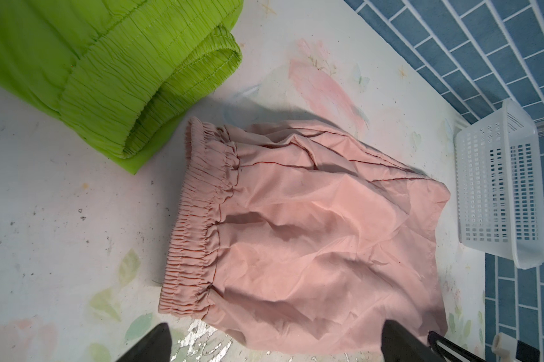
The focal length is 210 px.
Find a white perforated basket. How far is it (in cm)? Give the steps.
Position in the image: (501, 218)
Edges: (495, 111), (503, 257)
Span in the image = sqrt((503 - 495)^2 + (257 - 111)^2) = 146 px
Physical span ≈ 30.8 cm
Distance from the camera = focal length * physical span / span in the image = 210 * 30.8 / 146 = 44.3 cm
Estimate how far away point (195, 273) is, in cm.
19.4
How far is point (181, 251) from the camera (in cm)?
19.0
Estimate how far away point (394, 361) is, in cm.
8.3
